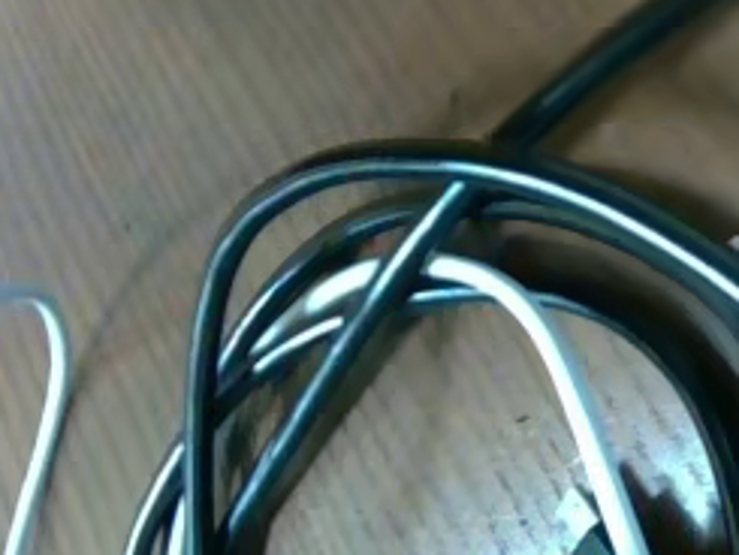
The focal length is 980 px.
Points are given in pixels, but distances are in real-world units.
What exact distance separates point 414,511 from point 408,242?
1.49 inches

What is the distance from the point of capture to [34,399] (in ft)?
0.675

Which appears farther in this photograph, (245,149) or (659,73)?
(245,149)

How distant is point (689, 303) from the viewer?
4.15 inches

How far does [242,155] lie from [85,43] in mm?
49

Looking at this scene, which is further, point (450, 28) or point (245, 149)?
point (245, 149)

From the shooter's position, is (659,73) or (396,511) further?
(396,511)

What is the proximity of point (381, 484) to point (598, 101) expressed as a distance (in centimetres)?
6.1

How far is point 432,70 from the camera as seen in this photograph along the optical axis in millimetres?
135

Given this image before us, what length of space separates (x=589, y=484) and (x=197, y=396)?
6.4 centimetres

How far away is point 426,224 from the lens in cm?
12.2

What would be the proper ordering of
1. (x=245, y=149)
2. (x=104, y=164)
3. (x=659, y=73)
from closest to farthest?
(x=659, y=73) → (x=245, y=149) → (x=104, y=164)

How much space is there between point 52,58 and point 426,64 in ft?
0.308

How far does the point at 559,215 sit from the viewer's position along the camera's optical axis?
11.1cm

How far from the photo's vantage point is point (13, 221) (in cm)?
21.2

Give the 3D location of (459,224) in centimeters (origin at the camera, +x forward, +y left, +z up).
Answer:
(12.2, -1.1, 0.6)

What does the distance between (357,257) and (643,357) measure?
0.047 meters

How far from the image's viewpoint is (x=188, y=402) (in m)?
0.153

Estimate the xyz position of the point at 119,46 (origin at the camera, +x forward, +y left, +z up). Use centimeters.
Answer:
(18.7, 4.2, 3.9)

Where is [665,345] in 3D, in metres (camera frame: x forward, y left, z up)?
(0.106, -0.033, -0.007)

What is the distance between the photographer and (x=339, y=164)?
13.2 cm

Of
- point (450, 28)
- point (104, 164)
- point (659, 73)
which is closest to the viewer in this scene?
point (659, 73)

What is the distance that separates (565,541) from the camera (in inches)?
4.58
